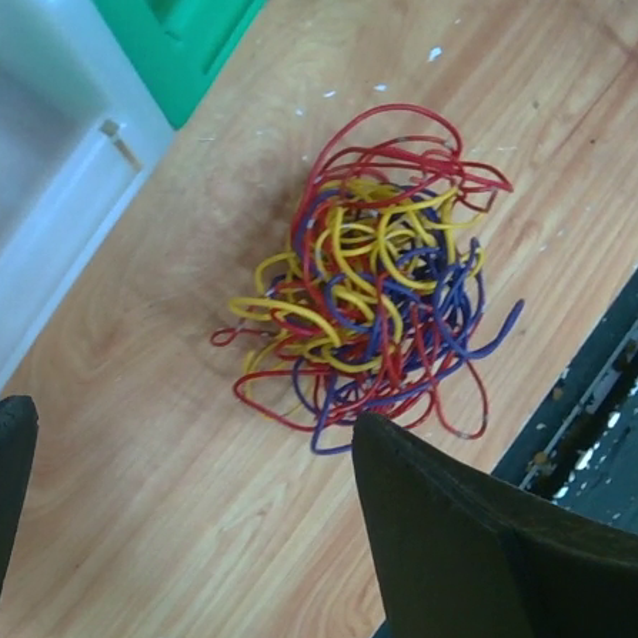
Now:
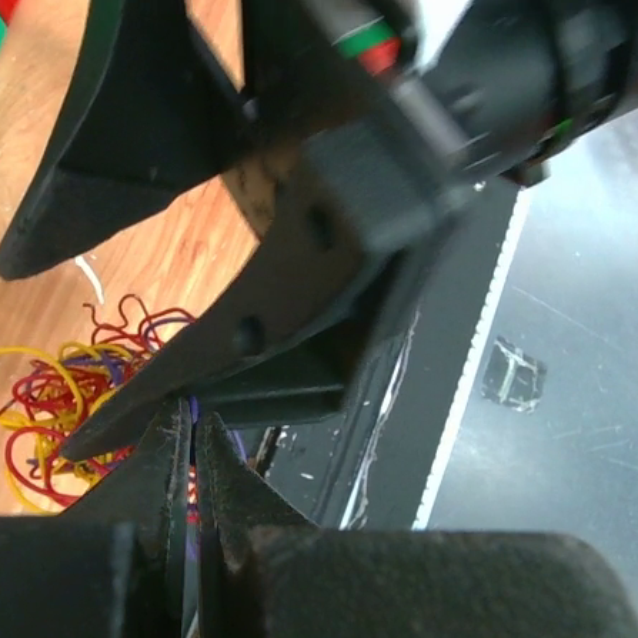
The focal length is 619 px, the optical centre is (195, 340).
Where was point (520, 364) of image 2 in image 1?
out of view
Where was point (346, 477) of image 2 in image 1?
hidden
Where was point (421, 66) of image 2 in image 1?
out of view
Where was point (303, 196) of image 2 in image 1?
moved
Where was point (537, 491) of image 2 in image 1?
out of view
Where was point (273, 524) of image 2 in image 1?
on the gripper
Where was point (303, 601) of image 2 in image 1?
on the gripper
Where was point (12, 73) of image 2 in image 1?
out of view
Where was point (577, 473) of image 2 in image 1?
out of view
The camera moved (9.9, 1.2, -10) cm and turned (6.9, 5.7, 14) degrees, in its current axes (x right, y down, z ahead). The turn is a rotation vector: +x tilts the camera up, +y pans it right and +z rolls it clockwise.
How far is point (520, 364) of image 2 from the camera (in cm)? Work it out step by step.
Match in image 1: out of view, so can't triangulate
Depth ≈ 45.8 cm
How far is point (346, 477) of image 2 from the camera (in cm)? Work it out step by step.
Match in image 1: hidden, so can't triangulate
Depth ≈ 40.2 cm
